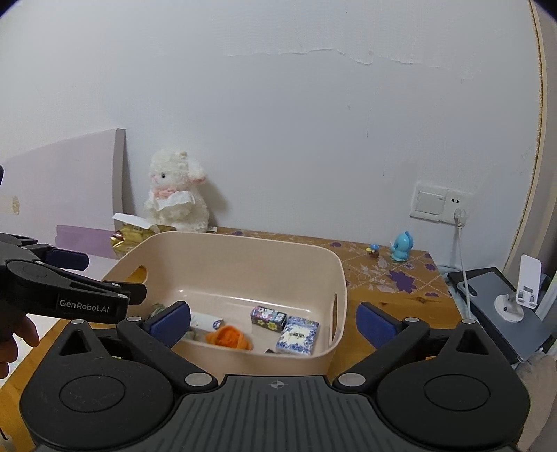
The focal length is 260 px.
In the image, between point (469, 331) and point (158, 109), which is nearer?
point (469, 331)

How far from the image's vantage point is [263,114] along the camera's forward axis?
0.544 m

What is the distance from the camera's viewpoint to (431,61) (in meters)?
0.402

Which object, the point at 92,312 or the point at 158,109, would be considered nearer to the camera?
the point at 92,312

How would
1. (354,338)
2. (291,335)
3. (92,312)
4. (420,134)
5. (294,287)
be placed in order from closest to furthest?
(92,312), (291,335), (354,338), (294,287), (420,134)

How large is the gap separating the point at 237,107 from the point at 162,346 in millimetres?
594

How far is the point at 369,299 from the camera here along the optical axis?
0.453 meters

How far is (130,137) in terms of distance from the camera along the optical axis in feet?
2.021

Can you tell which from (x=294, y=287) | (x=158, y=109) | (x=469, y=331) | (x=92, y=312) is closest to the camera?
(x=469, y=331)

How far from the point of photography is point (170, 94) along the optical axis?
54.5 centimetres

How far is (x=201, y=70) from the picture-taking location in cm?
50.8

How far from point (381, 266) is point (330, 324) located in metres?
0.279

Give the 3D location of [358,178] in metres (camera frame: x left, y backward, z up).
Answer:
(-0.190, -0.577, 0.157)

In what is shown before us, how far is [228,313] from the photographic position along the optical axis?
40.6 cm

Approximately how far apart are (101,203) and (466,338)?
0.824 m

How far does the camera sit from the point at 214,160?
617mm

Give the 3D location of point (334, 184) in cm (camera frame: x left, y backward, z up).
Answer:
(-13.4, -59.5, 14.5)

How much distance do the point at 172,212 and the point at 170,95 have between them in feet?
1.033

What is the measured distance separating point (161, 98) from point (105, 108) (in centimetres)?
21.9

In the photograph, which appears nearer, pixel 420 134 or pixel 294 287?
pixel 294 287

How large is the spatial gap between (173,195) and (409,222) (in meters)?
0.574

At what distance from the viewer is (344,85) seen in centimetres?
48.1

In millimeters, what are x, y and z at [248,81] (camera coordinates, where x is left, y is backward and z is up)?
(67, -510, 377)
